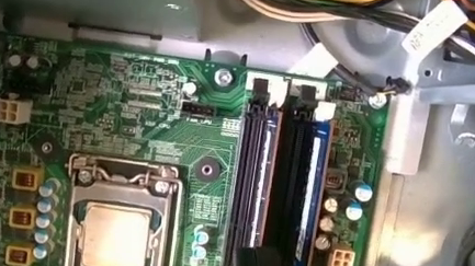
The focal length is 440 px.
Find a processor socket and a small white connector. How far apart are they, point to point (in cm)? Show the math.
Processor socket: pixel (126, 200), depth ~ 19.9 cm
Small white connector: pixel (12, 112), depth ~ 18.7 cm
Gap across the image ~ 6.2 cm
Depth gap = 19.9 - 18.7 = 1.2 cm
Total distance = sqrt(gap across the image**2 + depth gap**2) = sqrt(6.2**2 + 1.2**2) = 6.3 cm
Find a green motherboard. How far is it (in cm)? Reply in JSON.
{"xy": [19, 148], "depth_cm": 20.0}
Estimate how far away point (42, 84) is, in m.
0.197
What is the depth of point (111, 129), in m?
0.200
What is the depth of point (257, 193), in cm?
19.1
